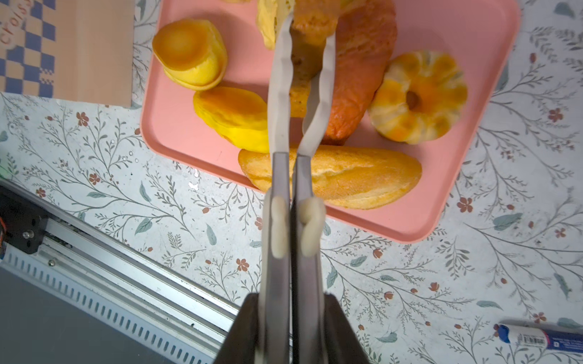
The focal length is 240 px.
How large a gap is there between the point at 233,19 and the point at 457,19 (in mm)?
247

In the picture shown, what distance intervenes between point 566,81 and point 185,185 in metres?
0.45

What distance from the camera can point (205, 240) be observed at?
33.4 centimetres

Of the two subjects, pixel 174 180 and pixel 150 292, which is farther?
pixel 150 292

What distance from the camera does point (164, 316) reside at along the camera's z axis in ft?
1.19

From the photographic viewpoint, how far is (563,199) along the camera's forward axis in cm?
27.1

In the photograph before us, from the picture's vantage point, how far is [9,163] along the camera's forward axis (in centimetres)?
34.9

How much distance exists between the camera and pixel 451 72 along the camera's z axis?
21.9cm

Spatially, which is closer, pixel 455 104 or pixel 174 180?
pixel 455 104

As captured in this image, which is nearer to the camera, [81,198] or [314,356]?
[314,356]

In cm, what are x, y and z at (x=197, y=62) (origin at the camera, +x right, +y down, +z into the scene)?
(-9.2, -11.0, 23.0)

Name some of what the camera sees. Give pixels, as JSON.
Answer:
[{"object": "bread slice", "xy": [317, 3]}]

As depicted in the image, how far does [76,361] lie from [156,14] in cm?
51.0

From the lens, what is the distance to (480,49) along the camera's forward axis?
25.0cm

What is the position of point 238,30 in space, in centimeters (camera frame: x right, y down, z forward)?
(-6.2, -16.7, 27.5)

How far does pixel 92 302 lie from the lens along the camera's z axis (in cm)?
37.3

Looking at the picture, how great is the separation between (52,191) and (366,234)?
0.45 meters

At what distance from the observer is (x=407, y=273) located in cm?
30.8
